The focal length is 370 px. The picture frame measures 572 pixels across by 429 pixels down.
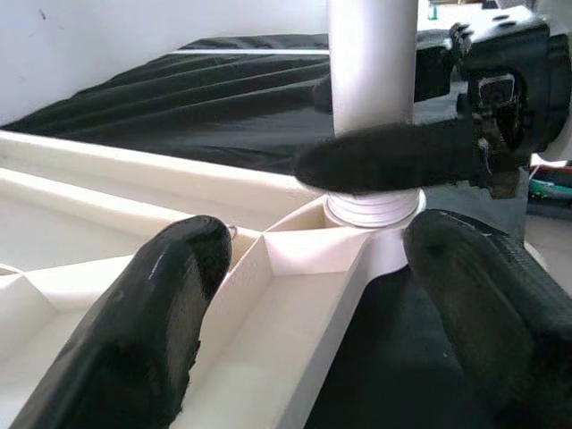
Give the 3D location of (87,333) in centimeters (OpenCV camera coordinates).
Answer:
(-3.4, 2.0, 5.9)

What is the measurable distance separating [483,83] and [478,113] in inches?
0.45

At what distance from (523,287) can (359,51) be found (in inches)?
4.84

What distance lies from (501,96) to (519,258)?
0.099 m

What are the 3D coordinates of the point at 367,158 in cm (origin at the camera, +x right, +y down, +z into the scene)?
(2.9, -2.1, 14.3)

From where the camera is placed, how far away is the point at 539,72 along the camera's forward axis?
13.4 centimetres

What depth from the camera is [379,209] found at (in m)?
0.186

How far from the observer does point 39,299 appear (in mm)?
215

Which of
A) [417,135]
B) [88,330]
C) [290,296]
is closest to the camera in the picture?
[88,330]

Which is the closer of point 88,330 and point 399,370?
point 88,330

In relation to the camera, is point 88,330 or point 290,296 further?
point 290,296

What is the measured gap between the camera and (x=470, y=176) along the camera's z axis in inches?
5.90

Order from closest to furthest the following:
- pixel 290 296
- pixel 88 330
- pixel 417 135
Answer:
pixel 88 330 → pixel 417 135 → pixel 290 296

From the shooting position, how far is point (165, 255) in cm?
7.2

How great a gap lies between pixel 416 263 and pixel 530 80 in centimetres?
9.2

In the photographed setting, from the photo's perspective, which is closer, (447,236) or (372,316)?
(447,236)

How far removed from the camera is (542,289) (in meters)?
0.061

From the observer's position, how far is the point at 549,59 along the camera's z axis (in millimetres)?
133

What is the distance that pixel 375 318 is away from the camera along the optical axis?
0.677 feet

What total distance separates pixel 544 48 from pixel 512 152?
0.039m

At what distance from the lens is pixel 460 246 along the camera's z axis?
7.6 centimetres

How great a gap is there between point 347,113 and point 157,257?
0.124 meters

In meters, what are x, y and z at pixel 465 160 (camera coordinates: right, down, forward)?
(0.067, -0.021, 0.142)
